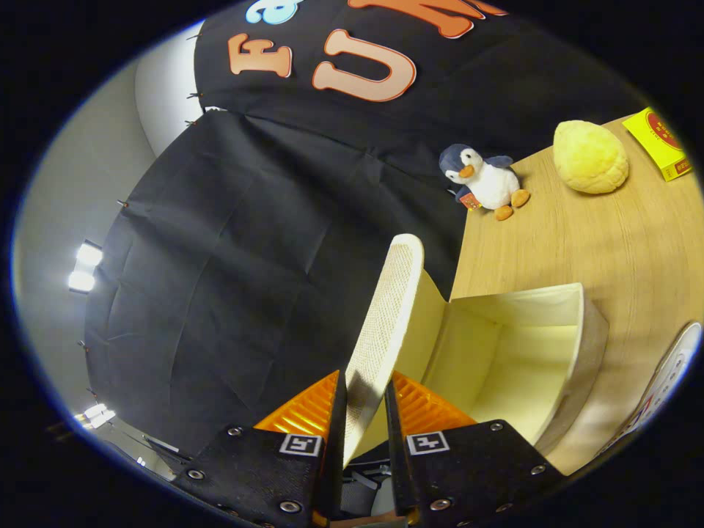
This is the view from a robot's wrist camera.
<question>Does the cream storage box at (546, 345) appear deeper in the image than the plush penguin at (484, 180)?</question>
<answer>No.</answer>
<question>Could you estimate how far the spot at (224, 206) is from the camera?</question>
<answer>81.1 cm.</answer>
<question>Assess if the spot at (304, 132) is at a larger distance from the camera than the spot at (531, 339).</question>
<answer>Yes.</answer>
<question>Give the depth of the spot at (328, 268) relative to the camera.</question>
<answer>87.1 cm.</answer>
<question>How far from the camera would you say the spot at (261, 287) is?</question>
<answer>81.4 cm.</answer>
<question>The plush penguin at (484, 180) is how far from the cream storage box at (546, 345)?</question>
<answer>40.9 cm.</answer>
